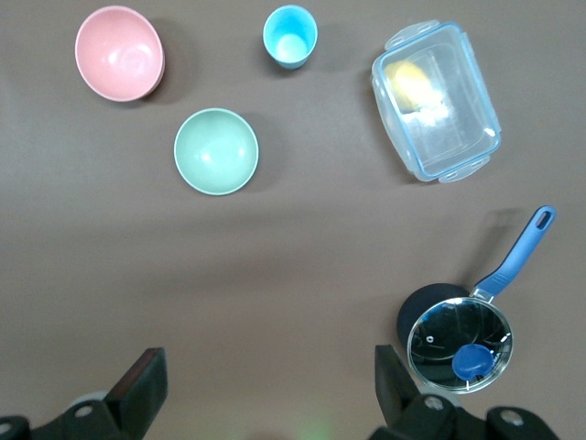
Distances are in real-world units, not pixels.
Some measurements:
The straight-line distance between pixel <64, 21> and pixel <103, 353> is 596 mm.
The distance from the camera to pixel <64, 21> is 585 mm.
The depth of pixel <103, 353> is 680 mm.
As the crow flies, pixel <157, 355> to pixel <458, 263> is 604 mm.
Pixel <222, 44> and pixel <157, 355> differ in depth, and the closer of them is pixel <157, 355>.
In camera coordinates, pixel <83, 114> has a depth of 608 mm.
Judging by eye, pixel <367, 313> is 654 mm from the camera.
